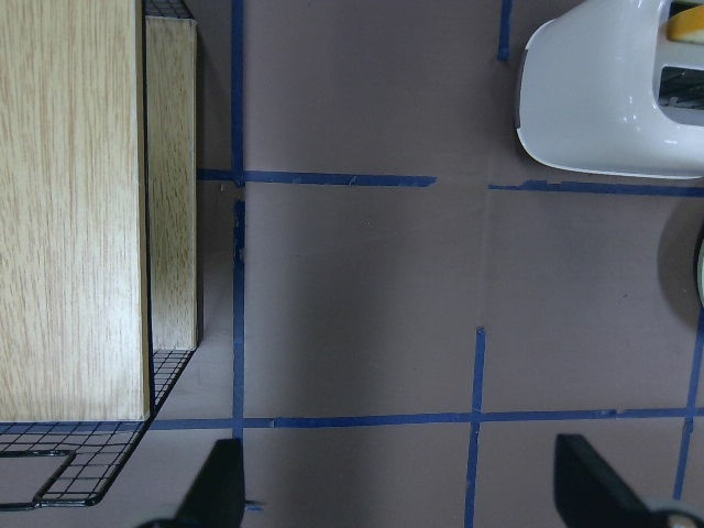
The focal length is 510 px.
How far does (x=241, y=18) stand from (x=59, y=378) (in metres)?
0.323

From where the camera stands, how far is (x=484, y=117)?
18.89 inches

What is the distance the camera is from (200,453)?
0.496m

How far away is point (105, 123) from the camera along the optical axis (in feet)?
0.960

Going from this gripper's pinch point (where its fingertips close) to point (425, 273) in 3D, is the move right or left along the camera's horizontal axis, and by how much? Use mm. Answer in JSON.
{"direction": "right", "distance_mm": 55}

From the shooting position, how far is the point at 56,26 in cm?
28.3

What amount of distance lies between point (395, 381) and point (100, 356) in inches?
11.21

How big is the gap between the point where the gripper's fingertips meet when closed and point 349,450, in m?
0.377

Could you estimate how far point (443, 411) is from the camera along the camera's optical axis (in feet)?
1.706

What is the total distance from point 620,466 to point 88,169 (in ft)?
1.919

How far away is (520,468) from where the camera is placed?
1.770ft

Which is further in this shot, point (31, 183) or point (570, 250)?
point (570, 250)

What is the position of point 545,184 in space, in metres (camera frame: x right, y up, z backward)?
(0.184, 0.077, -0.497)

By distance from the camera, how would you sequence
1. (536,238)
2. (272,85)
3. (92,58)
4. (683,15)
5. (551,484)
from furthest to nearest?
1. (551,484)
2. (536,238)
3. (272,85)
4. (683,15)
5. (92,58)

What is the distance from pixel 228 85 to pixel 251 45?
0.131 feet

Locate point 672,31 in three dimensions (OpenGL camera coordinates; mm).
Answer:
(206, 151, -329)

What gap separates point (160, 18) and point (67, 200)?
0.214 metres

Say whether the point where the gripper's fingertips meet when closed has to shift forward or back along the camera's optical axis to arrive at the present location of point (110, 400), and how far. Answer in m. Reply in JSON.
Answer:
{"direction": "forward", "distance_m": 0.155}

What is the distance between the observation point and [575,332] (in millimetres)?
524

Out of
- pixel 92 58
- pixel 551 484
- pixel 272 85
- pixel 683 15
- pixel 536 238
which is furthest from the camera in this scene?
pixel 551 484

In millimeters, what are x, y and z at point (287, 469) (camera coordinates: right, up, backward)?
(-69, -206, -509)

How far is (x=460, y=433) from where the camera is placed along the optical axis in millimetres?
525

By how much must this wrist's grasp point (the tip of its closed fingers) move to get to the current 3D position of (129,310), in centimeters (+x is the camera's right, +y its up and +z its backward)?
(-15.0, 3.0, -14.8)

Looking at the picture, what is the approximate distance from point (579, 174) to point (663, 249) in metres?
0.124

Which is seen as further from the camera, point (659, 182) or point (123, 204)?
point (659, 182)

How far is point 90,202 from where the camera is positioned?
0.298 metres

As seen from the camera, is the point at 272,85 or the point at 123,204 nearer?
the point at 123,204
